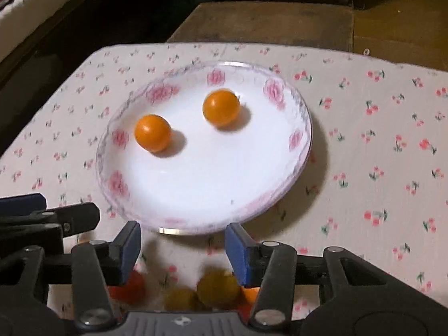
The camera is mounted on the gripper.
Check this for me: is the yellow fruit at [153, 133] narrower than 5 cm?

yes

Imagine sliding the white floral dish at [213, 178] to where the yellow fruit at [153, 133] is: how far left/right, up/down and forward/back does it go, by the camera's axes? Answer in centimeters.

5.1 cm left, 3.9 cm up, 1.5 cm forward

